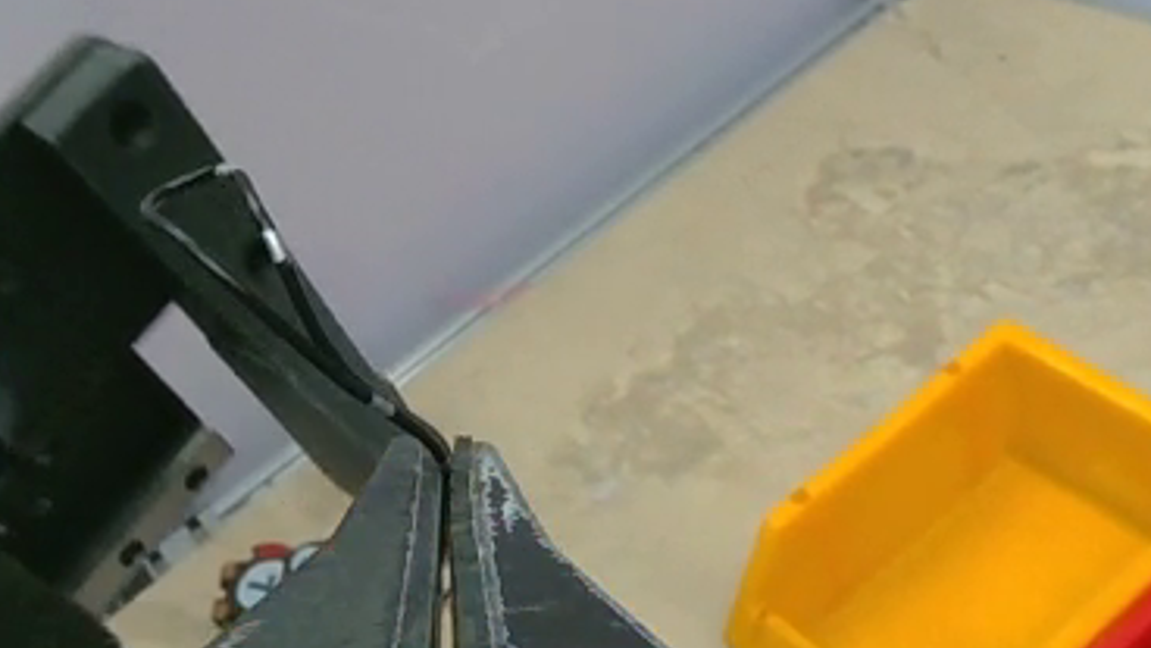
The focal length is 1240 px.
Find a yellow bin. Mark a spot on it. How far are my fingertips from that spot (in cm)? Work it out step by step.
Where the fingertips would meet: pixel (447, 467), depth ≈ 14.9 cm
Yellow bin: pixel (1008, 511), depth ≈ 54.7 cm
Ahead = object depth − fingertip depth = 54.7 − 14.9 = 39.8 cm
Right of the fingertips ≈ 24.7 cm
Down from the fingertips ≈ 6.8 cm
Distance = √(ahead² + right² + down²) = √(39.8² + 24.7² + 6.8²) = 47.3 cm
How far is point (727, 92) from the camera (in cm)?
87.6
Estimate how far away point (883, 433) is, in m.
0.509
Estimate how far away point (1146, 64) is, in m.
0.716
